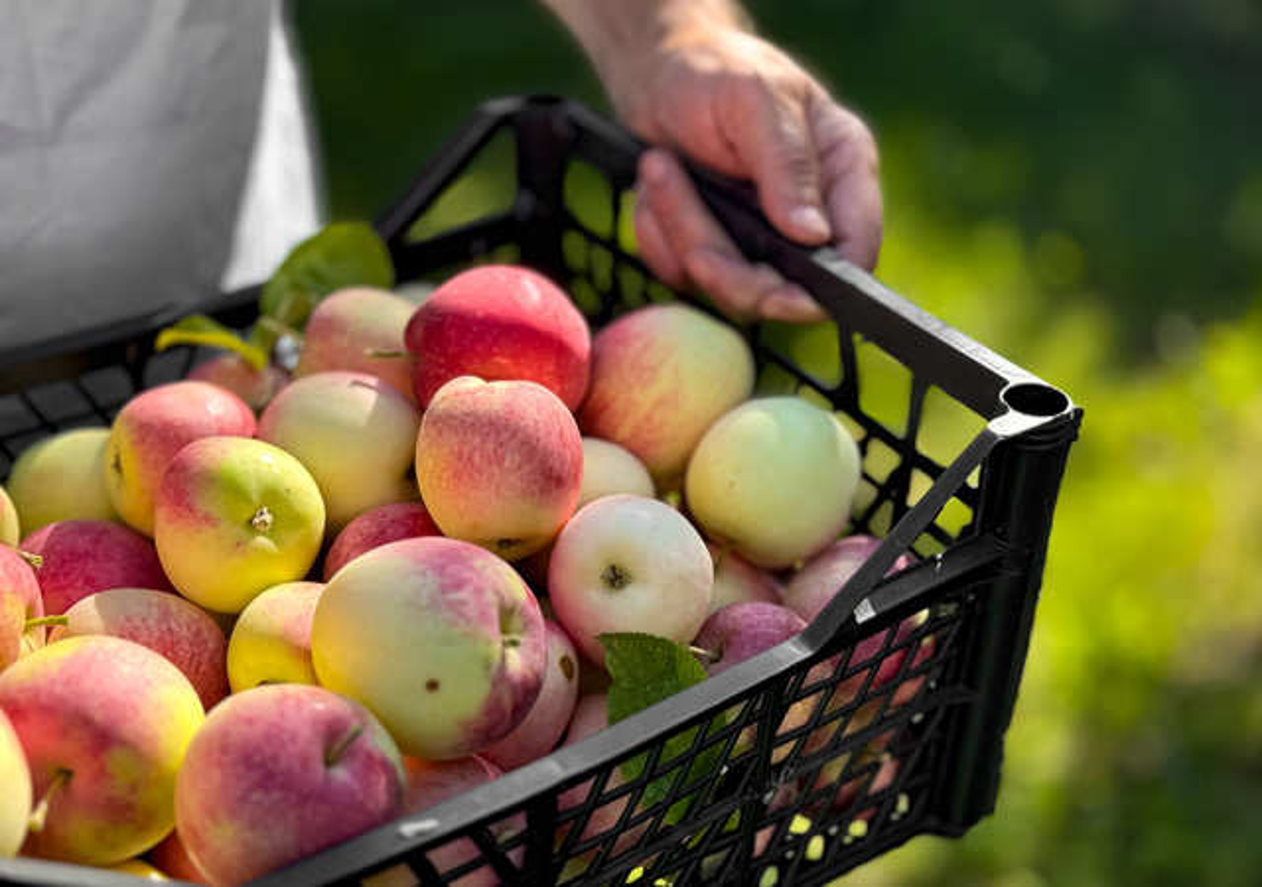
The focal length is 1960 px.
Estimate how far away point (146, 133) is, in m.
0.776
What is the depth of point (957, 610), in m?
0.624
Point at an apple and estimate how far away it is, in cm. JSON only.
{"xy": [432, 643], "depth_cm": 58.6}
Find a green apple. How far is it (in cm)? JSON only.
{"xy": [773, 479], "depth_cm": 70.3}
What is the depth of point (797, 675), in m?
0.579
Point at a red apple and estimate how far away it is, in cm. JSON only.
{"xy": [499, 334], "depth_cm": 70.3}
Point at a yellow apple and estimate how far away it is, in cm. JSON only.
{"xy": [235, 521], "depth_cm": 64.2}
